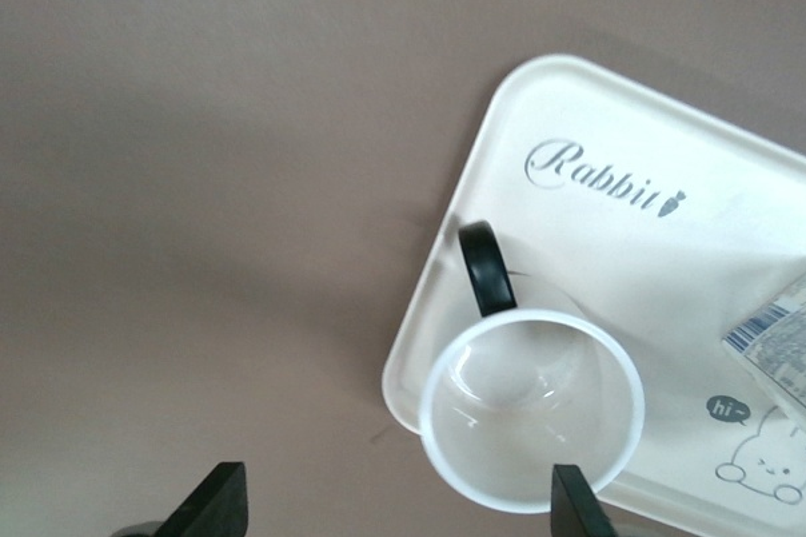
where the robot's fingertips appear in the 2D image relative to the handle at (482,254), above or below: below
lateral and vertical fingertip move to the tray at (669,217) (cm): right 14, then up 10
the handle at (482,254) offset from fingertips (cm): right 3, then up 8, then forward 6
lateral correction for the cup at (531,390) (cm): right 7
